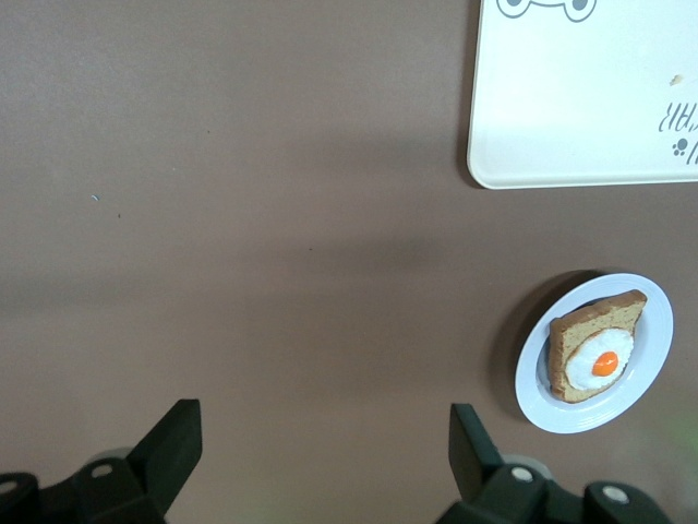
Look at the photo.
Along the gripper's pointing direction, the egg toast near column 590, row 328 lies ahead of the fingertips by 12.1 in.
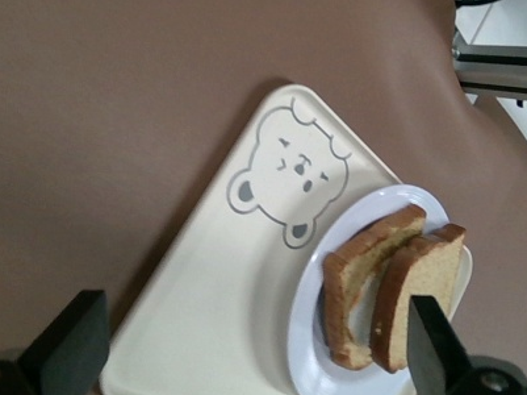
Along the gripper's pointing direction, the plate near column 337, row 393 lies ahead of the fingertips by 10.9 in.
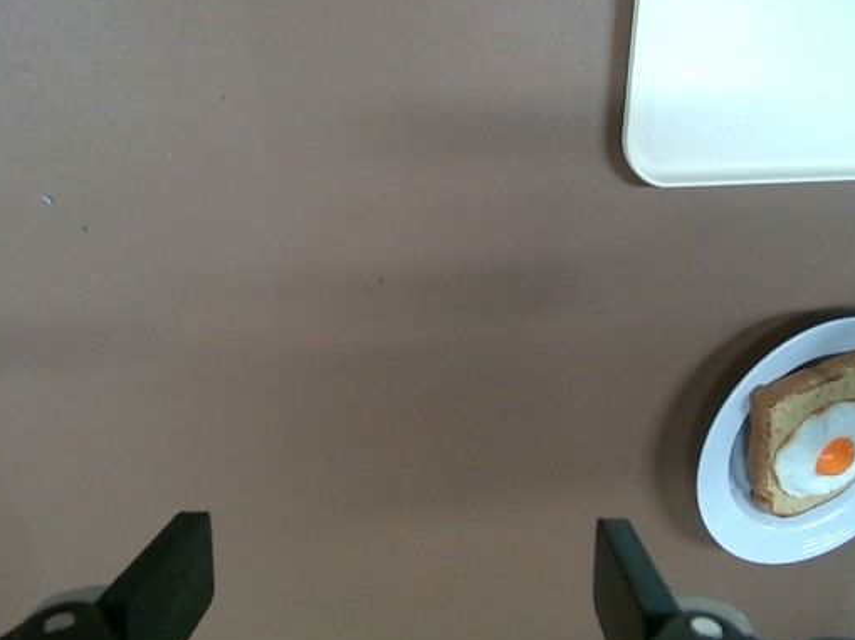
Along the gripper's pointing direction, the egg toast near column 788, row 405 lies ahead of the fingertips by 11.8 in.
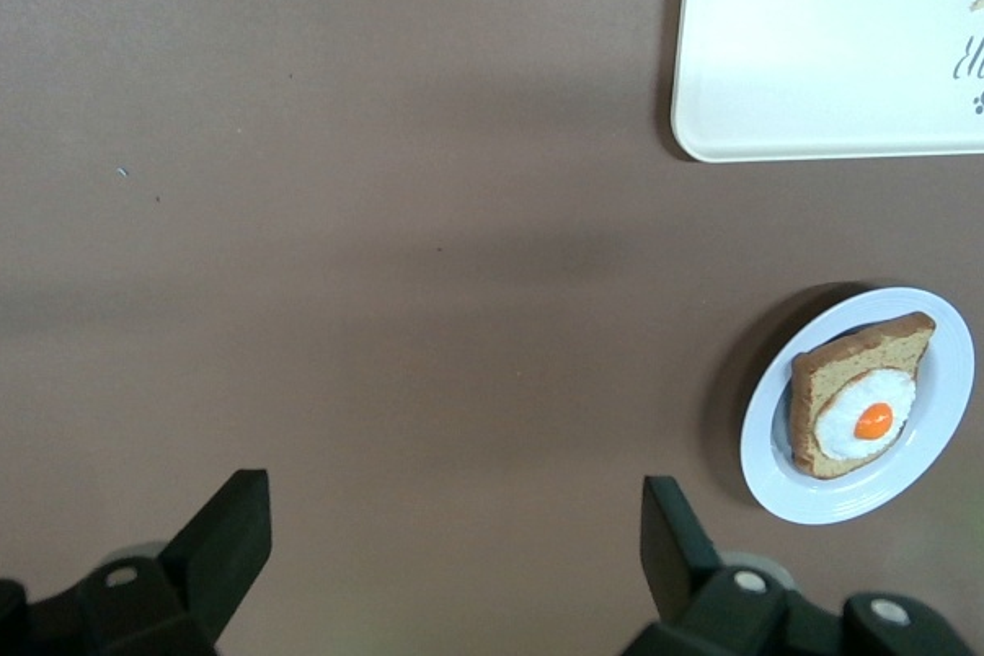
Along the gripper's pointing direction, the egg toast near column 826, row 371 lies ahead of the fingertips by 11.9 in.
